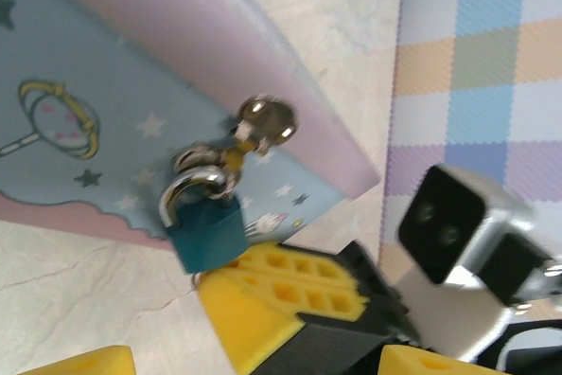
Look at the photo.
From the jaws, the padlock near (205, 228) is off to the left as seen in the photo.
The silver shackle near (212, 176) is, relative to the gripper in this image, on the left.
